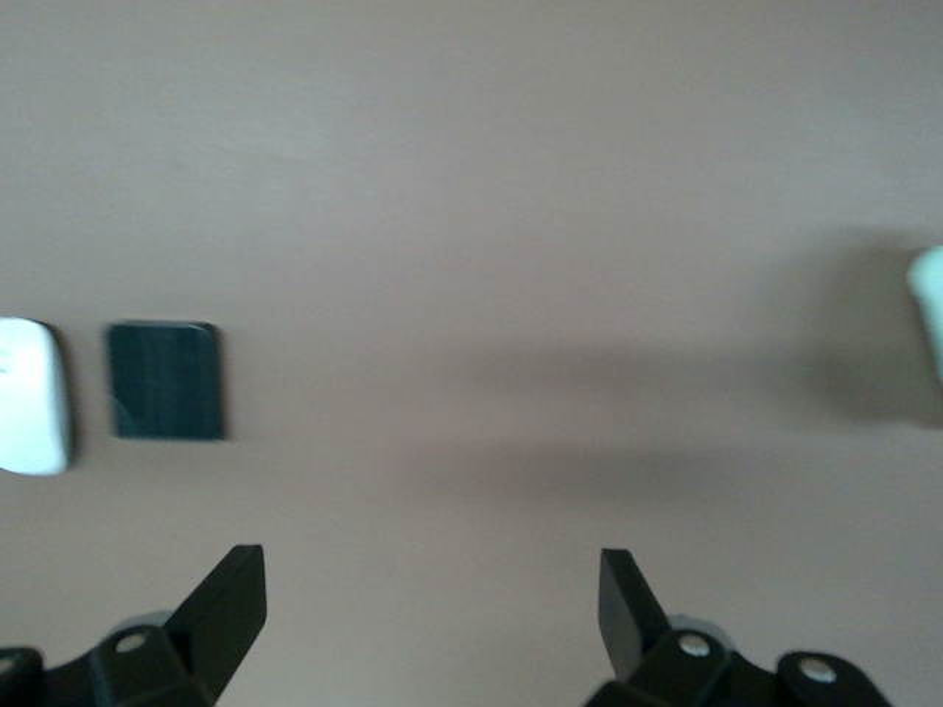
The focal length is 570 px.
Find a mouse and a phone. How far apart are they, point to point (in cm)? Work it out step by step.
Mouse: at (30, 395), depth ~ 38.8 cm
Phone: at (164, 380), depth ~ 39.1 cm
Gap in the image plane ~ 9.2 cm
Depth gap = 39.1 - 38.8 = 0.3 cm
Straight-line distance = sqrt(gap in the image plane**2 + depth gap**2) = sqrt(9.2**2 + 0.3**2) = 9.2 cm
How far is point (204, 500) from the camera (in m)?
0.424
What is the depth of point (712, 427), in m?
0.406
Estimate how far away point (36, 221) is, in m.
0.391
